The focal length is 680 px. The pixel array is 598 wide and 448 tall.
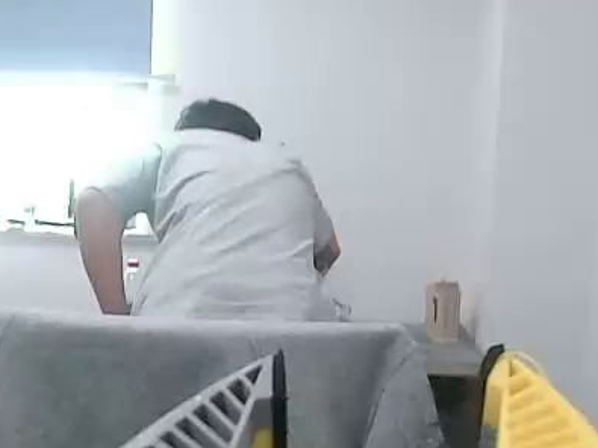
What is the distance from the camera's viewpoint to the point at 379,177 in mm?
2373

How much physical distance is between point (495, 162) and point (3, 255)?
1.78m

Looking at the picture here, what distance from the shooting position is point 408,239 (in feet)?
7.72

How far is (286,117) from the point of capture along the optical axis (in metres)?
2.42

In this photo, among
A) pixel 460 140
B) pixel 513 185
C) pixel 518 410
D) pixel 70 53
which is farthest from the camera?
pixel 70 53

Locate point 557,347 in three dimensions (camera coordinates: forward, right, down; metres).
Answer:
(1.837, 0.710, 0.338)

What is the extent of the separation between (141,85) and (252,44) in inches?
16.61

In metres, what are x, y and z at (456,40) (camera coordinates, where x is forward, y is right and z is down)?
(2.349, 0.538, -0.627)

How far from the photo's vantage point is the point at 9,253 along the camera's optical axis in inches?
100.88

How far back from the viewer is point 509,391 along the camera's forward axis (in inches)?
4.50

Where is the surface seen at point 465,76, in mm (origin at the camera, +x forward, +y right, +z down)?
(2340, 569, -503)

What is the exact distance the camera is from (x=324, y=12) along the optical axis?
2.42m

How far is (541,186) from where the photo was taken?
191.1 centimetres

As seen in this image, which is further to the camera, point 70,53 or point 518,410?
point 70,53

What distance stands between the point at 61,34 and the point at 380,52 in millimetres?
1141

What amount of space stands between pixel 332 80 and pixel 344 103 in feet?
0.29

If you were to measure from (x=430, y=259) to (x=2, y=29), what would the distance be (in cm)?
173.7

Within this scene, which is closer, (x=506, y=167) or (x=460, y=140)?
(x=506, y=167)

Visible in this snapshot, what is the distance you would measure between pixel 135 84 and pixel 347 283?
40.78 inches

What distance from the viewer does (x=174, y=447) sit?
0.10m

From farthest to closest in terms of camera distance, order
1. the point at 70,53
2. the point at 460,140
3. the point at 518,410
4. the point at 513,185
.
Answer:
the point at 70,53, the point at 460,140, the point at 513,185, the point at 518,410

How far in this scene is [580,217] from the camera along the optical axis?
5.883ft

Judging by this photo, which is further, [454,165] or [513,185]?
[454,165]
